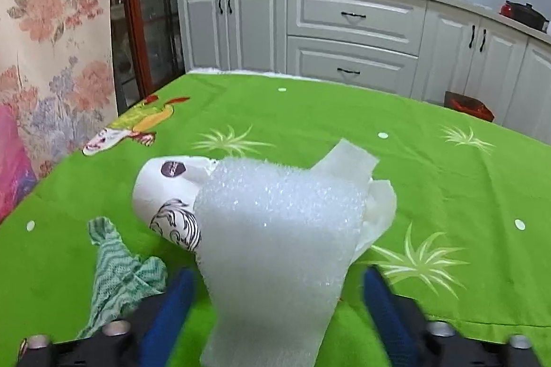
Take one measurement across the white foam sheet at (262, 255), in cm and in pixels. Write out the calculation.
Physical size: about 4.9 cm
Endpoints: (199, 228), (341, 289)
Apparent size = sqrt((341 - 199)^2 + (289 - 228)^2) = 155 px
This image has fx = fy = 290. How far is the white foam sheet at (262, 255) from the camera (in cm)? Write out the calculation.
Distance from the camera = focal length * physical size / apparent size = 290 * 4.9 / 155 = 9.2 cm
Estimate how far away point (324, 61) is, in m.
1.483
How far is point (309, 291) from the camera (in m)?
0.089
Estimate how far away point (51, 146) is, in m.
0.434
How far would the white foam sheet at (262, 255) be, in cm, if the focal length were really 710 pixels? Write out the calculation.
Distance from the camera = focal length * physical size / apparent size = 710 * 4.9 / 155 = 22.4 cm
